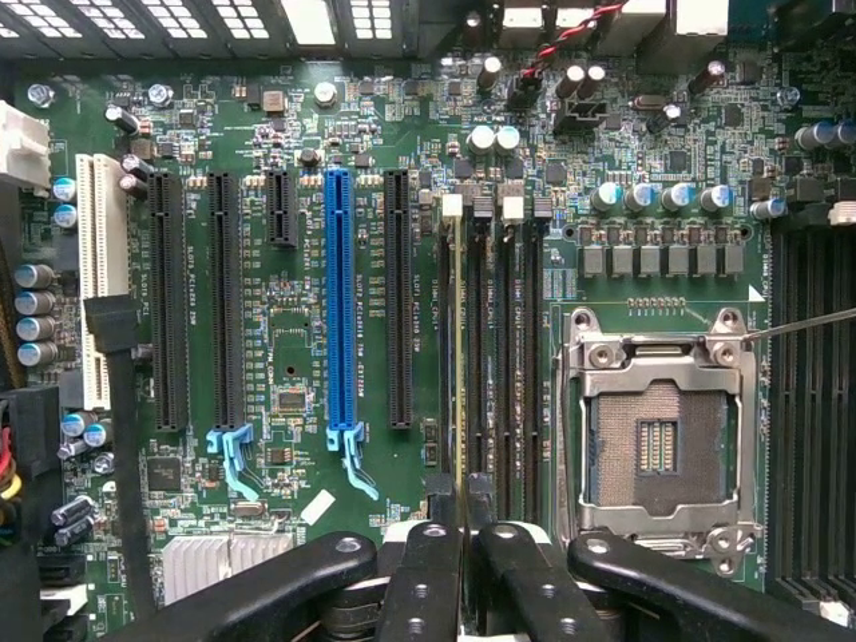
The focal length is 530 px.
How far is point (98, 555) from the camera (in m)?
0.194
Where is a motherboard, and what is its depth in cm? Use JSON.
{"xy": [296, 333], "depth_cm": 19.4}
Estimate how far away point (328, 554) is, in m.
0.096
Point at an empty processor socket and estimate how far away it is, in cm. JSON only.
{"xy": [662, 428], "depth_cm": 19.7}
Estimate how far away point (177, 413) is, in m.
0.186
